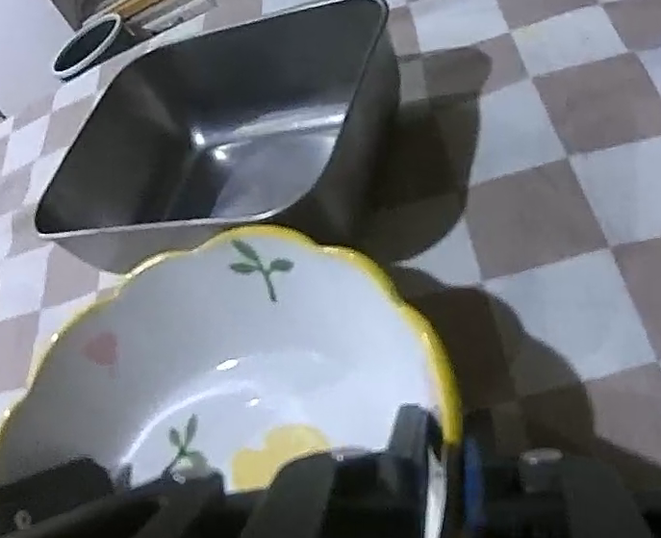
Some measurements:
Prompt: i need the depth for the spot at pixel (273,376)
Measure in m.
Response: 0.19 metres

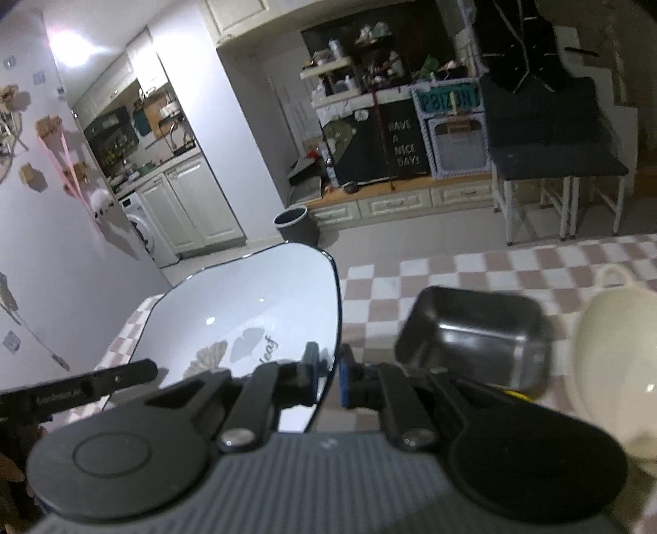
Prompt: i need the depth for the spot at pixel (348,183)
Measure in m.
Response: 1.93 metres

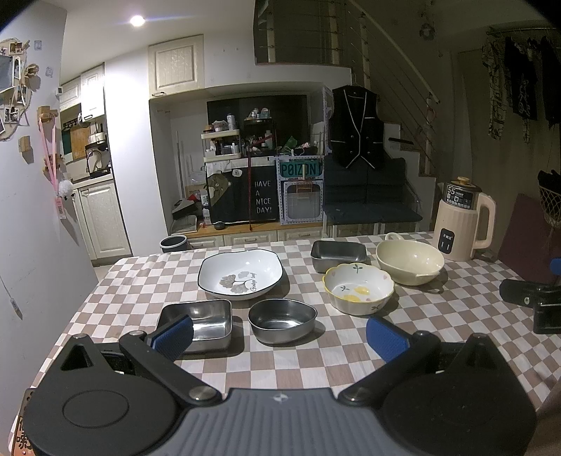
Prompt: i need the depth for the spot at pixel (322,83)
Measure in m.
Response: 1.72 metres

